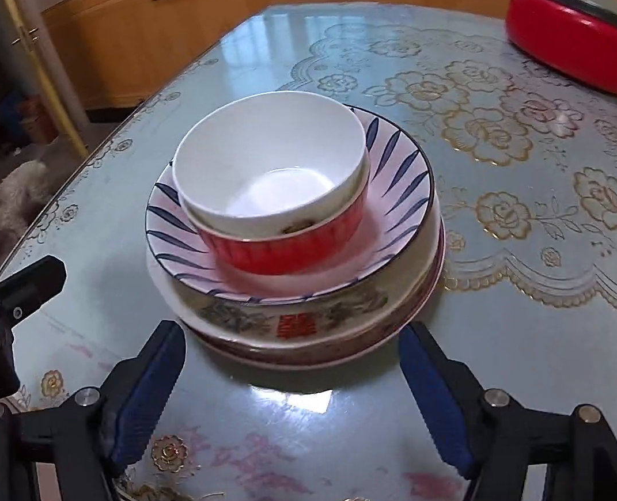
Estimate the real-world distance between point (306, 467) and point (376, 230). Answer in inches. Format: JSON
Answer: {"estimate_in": 6.0}
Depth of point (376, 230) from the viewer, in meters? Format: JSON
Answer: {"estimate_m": 0.221}
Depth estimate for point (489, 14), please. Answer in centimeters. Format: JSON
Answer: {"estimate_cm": 102.9}
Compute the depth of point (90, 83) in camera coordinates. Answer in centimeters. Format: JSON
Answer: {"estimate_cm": 195.0}
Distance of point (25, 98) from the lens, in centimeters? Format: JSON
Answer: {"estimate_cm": 211.9}
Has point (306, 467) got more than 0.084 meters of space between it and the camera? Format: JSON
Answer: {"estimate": true}
